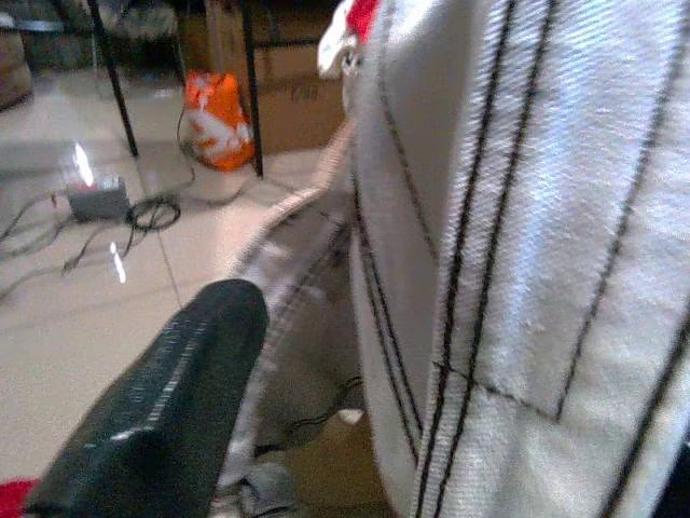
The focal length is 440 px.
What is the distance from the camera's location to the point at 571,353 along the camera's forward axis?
0.07 metres

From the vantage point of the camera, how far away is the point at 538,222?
2.75 inches

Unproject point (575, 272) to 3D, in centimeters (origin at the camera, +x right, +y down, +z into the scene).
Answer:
(3.6, 0.2, 6.8)

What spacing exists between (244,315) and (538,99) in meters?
0.07

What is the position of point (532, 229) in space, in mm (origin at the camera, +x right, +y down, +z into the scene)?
(30, -4, 70)

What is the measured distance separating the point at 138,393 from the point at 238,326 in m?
0.02

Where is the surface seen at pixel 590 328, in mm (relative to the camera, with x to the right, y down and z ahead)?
(37, 11, 66)

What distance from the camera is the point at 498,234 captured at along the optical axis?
73 mm

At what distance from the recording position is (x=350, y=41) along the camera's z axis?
0.57 m

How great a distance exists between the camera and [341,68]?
59.8cm

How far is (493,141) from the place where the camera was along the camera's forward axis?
0.07m

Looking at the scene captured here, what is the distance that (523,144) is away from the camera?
7.1 centimetres

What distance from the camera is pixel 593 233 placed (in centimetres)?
6.7

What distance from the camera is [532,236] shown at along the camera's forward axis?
70 millimetres
